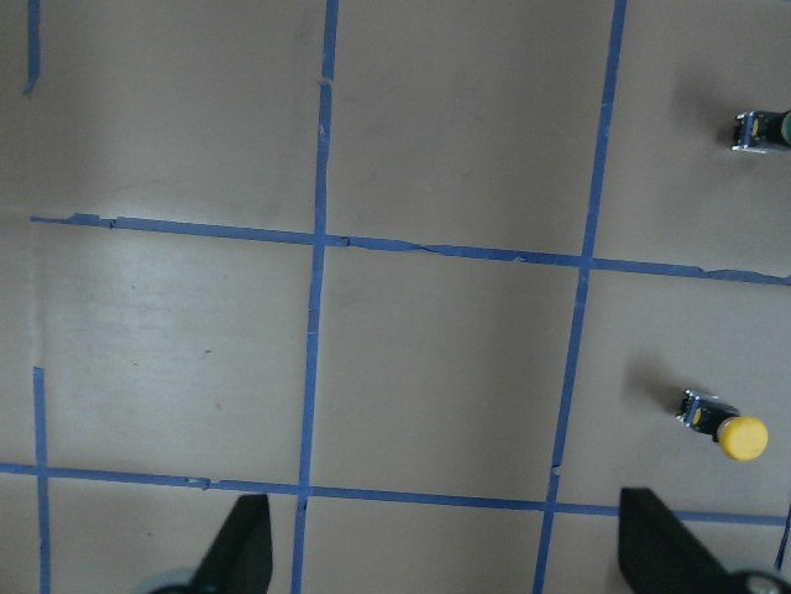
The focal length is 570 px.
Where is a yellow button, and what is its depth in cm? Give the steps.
Pixel: (743, 436)
Edge pixels: (743, 417), (743, 460)
Size in pixels = 460 - 417 = 43 px
True size ~ 3.6 cm
Depth = focal length * true size / size in pixels = 570 * 3.6 / 43 = 47.7 cm
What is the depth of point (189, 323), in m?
0.518
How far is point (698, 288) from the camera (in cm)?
52.0
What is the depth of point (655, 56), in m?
0.481
